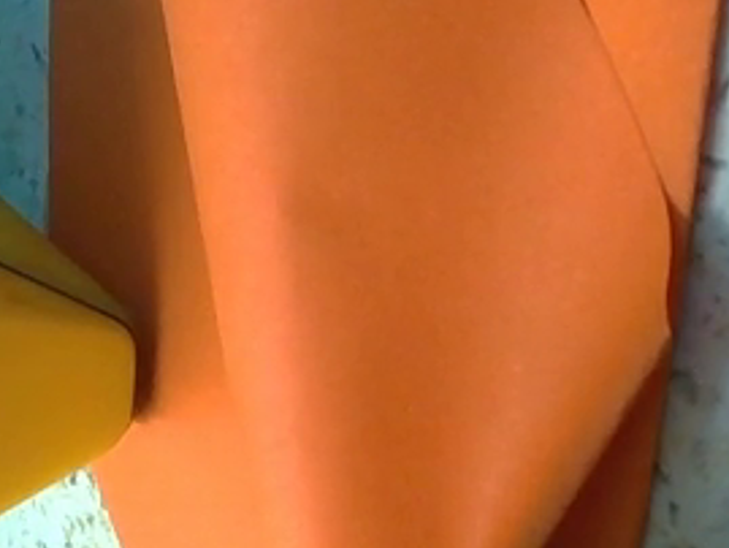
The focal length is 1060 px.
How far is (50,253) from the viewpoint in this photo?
135mm

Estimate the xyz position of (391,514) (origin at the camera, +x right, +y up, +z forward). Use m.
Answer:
(0.002, -0.021, 0.091)

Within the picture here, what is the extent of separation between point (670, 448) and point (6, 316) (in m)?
0.07

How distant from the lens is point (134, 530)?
0.14m

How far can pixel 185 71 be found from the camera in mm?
100

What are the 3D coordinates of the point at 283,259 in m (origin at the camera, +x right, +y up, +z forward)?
(-0.007, 0.001, 0.093)

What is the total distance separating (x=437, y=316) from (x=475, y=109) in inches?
0.66

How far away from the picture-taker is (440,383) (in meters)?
0.09

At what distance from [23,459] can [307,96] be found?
0.179ft

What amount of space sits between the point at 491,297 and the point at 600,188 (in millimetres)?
12

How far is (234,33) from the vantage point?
0.09 m

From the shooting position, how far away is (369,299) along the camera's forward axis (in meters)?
0.09

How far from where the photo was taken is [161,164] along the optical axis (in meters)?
0.12

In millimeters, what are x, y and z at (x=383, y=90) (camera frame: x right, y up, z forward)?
(2, 15, 85)

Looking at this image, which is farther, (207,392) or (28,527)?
(28,527)

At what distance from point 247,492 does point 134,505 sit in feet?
0.09

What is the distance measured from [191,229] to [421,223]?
4.0cm

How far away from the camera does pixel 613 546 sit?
0.08 meters

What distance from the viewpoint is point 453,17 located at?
8.1cm
